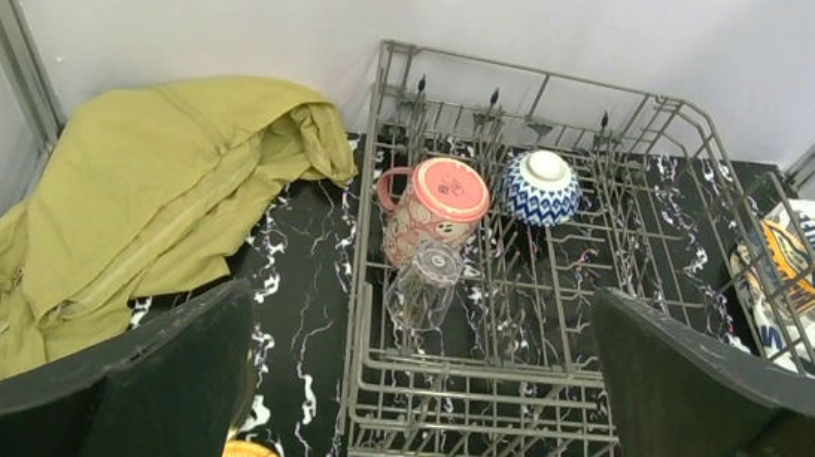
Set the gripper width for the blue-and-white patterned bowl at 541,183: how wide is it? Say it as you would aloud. Ten centimetres
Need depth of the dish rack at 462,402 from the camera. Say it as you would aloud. Sixty-three centimetres
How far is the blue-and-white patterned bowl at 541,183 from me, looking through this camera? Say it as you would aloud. Seventy-four centimetres
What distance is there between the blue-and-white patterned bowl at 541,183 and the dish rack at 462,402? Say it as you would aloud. Twenty-nine centimetres
